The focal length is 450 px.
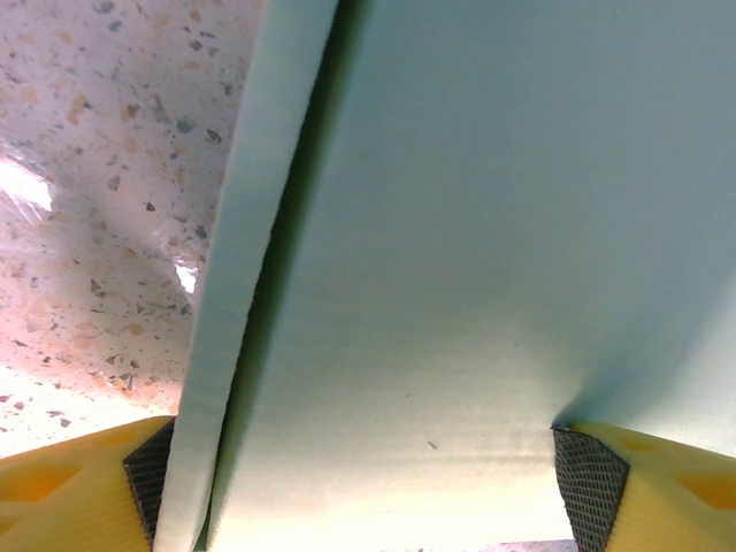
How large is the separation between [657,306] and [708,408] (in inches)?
1.49

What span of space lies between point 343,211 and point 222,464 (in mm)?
47

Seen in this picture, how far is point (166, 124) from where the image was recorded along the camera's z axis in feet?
0.25

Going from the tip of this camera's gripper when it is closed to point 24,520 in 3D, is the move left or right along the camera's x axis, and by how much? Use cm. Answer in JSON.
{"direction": "left", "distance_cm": 4.4}

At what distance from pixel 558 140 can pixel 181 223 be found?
0.222 ft

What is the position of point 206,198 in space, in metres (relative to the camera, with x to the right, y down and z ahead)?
(-0.031, -0.015, 0.085)

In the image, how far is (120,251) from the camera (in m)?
0.09

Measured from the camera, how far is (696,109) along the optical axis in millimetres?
64

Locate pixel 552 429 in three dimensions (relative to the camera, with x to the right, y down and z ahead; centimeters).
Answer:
(3.7, 3.1, 9.0)

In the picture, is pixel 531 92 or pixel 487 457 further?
pixel 487 457

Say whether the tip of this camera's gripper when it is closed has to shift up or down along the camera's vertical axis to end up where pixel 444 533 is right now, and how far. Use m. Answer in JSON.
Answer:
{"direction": "down", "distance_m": 0.025}

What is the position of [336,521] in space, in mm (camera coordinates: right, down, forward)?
(-6, 50, 90)

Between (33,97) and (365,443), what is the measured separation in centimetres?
7.9

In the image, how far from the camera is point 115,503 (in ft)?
0.22

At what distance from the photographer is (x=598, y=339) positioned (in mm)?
80

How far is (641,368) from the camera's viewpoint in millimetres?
86

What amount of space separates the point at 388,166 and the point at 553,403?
5.7 centimetres

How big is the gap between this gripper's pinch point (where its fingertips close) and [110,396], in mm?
61

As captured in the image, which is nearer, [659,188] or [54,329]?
[659,188]

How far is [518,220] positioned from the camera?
0.222 ft

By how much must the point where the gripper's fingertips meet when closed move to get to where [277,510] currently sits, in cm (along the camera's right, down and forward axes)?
(-1.8, 1.0, -1.0)

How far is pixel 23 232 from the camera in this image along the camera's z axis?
0.08 meters

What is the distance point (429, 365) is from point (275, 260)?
0.03 metres

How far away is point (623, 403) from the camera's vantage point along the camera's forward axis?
90 mm
